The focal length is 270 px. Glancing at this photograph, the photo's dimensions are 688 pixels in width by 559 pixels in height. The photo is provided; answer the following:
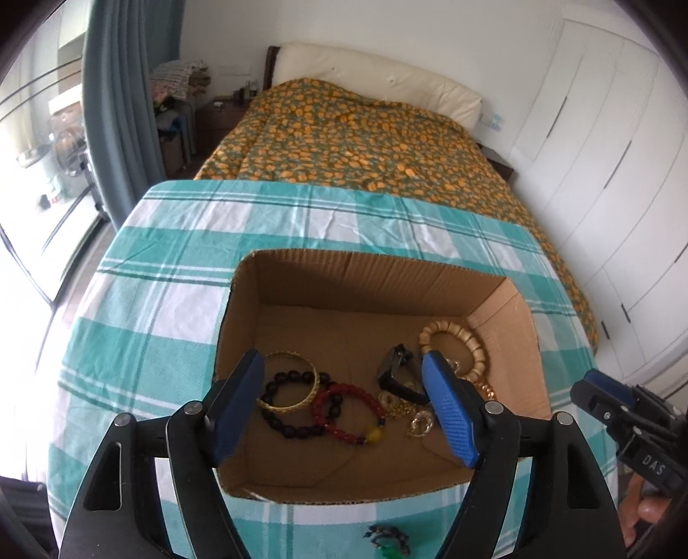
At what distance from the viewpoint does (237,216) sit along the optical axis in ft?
1.240

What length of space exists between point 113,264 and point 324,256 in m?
0.315

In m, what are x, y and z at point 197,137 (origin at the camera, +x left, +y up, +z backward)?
(1.146, 1.170, -1.647)

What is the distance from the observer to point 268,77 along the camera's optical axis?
147.1 cm

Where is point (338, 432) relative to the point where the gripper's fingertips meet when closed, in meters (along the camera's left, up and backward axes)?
(0.003, -0.096, -0.079)

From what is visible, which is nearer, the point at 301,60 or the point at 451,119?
the point at 301,60

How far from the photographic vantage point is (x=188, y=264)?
0.305m

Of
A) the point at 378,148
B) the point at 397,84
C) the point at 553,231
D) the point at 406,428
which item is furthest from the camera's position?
the point at 553,231

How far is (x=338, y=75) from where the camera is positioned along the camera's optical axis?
1.435 m

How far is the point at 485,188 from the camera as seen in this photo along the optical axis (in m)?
1.310

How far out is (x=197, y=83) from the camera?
4.323 feet

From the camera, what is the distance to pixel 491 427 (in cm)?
6.2

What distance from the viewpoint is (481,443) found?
58 millimetres

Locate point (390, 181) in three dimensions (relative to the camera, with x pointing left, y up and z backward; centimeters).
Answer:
(-21.4, 45.5, -109.0)

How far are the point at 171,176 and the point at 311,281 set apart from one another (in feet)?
6.438

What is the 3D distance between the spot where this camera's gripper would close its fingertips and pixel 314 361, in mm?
139

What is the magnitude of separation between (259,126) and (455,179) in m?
1.138

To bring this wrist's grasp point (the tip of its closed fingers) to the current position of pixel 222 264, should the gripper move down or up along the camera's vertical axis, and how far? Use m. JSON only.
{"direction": "up", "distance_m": 0.061}

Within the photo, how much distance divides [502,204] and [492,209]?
160mm

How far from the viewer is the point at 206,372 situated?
0.232 meters

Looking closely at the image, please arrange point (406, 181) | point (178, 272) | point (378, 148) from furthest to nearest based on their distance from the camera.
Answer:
point (378, 148)
point (406, 181)
point (178, 272)

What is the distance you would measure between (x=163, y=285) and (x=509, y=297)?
419 mm

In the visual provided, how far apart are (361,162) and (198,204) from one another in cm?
95.6

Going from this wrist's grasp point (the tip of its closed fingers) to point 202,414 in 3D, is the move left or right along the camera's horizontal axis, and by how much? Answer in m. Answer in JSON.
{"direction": "left", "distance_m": 0.042}

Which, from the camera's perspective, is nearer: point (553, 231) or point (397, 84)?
point (397, 84)

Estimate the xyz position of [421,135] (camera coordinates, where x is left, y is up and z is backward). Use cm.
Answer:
(-53.9, 101.3, -154.2)

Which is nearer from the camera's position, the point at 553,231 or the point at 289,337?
the point at 289,337
